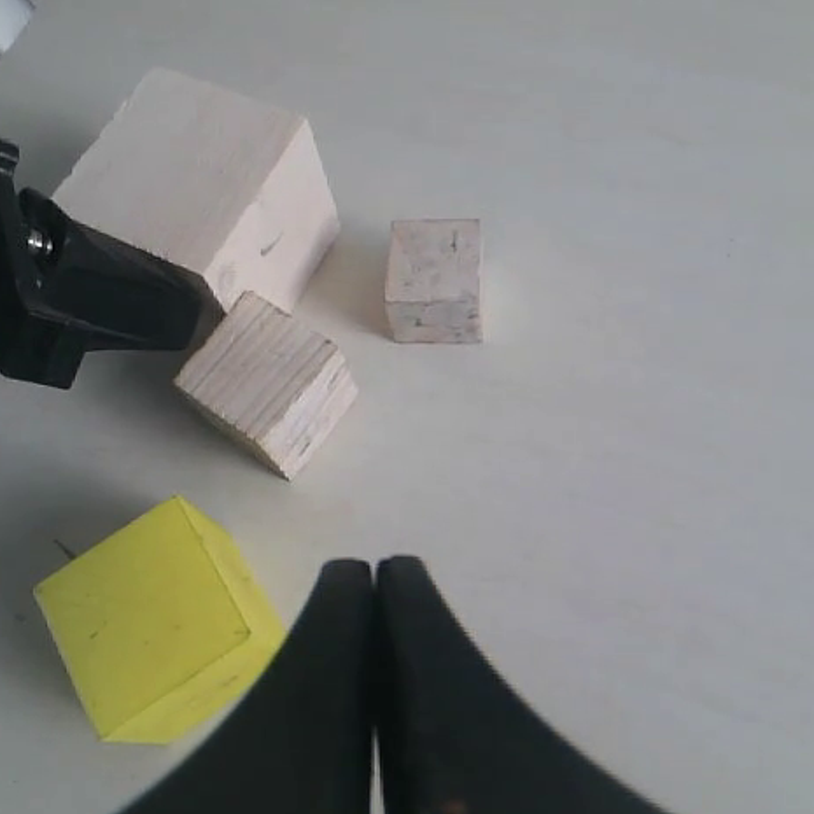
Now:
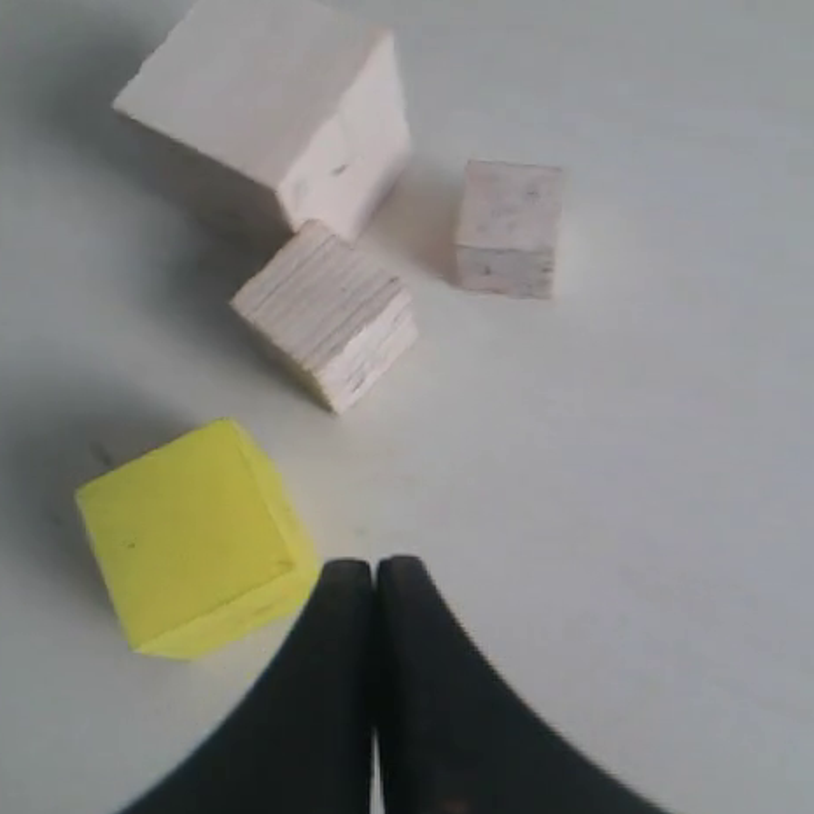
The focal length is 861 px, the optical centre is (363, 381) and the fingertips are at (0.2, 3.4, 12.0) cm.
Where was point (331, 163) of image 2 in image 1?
[258, 244]
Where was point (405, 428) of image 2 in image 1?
[354, 483]
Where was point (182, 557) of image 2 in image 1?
[143, 639]
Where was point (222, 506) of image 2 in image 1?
[178, 582]
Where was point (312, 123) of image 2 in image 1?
[235, 210]
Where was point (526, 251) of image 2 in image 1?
[451, 300]
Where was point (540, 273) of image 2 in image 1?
[467, 320]
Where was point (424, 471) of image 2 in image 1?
[376, 523]
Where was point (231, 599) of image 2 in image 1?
[194, 674]
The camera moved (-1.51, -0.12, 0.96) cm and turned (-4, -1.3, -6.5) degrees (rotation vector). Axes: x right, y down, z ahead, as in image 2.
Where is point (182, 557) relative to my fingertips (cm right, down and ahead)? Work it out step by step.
Same point in image 1: (143, 639)
Lens distortion: small
Without the rotation = (143, 639) rotated by (4, 1.3, 6.5) degrees = (143, 549)
Parallax in x = 143 - 182 = -39 px
Pixels from centre = 143 - 363 = -220 px
Depth = (focal length × move right - pixels from centre × move ahead) / parallax = (861 × (-1.51) - (-220) × 0.96) / (-39) = (-1300.11 - (-211.2)) / (-39) = -1088.91 / (-39) = 27.9 cm
Right of the camera = (x - centre x) × depth / focal length = (182 - 363) × 27.9 / 861 = -5.9 cm
Down from the camera = (y - centre y) × depth / focal length = (557 - 381) × 27.9 / 861 = 5.7 cm
From the fingertips = (right, down, depth) - fingertips = (-5.9, 5.7, 27.9) - (0.2, 3.4, 12.0) = (-6.1, 2.3, 15.9) cm
Is that point where the fingertips would close? no
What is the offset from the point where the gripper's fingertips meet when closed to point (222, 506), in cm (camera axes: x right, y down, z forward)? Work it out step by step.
Same point in image 1: (178, 582)
Lens distortion: small
Without the rotation = (178, 582) rotated by (4, 1.3, 6.5) degrees = (183, 498)
Parallax in x = 183 - 222 = -39 px
Pixels from centre = 183 - 363 = -180 px
Depth = (focal length × move right - pixels from centre × move ahead) / parallax = (861 × (-1.51) - (-180) × 0.96) / (-39) = (-1300.11 - (-172.8)) / (-39) = -1127.31 / (-39) = 28.9 cm
Right of the camera = (x - centre x) × depth / focal length = (222 - 363) × 28.9 / 861 = -4.7 cm
Down from the camera = (y - centre y) × depth / focal length = (506 - 381) × 28.9 / 861 = 4.2 cm
From the fingertips = (right, down, depth) - fingertips = (-4.7, 4.2, 28.9) - (0.2, 3.4, 12.0) = (-4.9, 0.8, 16.9) cm
Is that point where the fingertips would close? no
